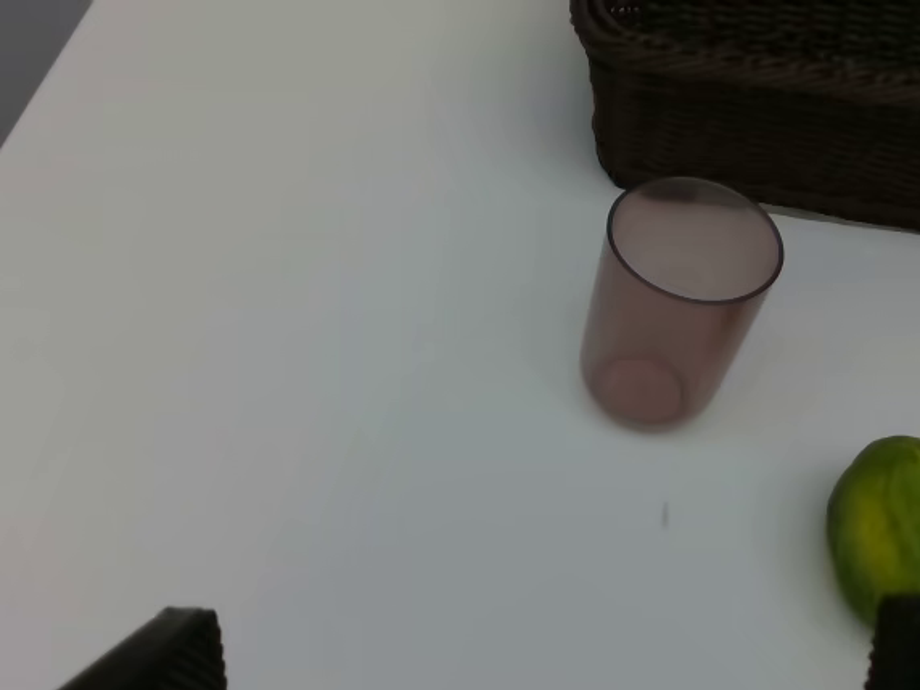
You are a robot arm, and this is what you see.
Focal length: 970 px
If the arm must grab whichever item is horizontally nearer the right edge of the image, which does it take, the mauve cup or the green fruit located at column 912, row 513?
the green fruit
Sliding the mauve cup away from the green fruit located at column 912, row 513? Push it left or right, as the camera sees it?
left
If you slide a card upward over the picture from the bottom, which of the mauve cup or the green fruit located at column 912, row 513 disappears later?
the mauve cup
